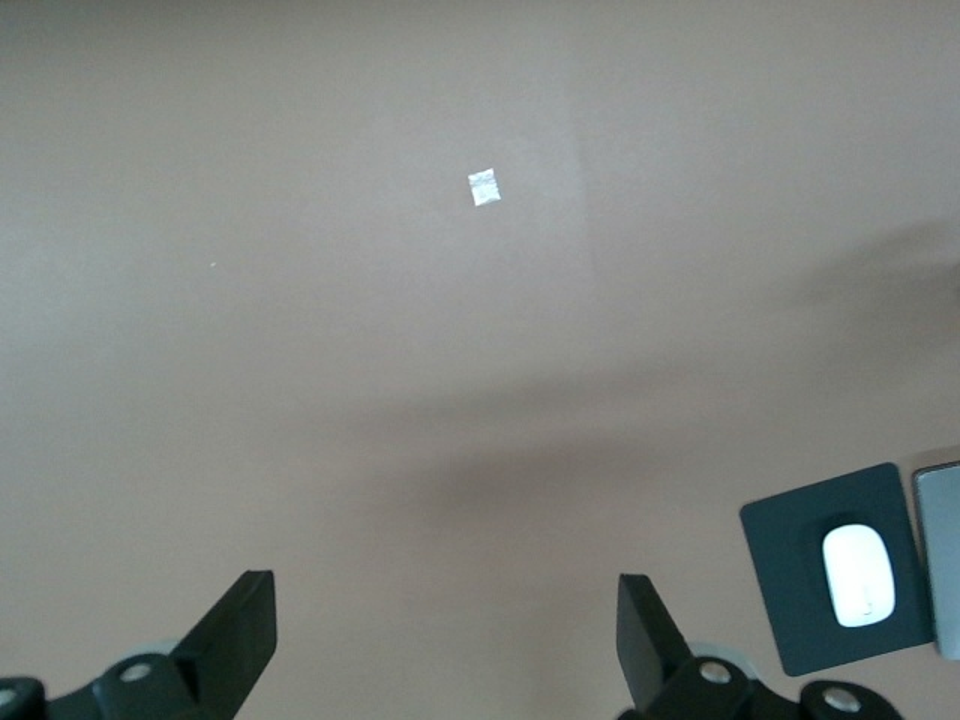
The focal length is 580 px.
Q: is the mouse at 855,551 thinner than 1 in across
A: Nope.
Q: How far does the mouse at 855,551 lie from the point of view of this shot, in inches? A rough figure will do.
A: 23 in.
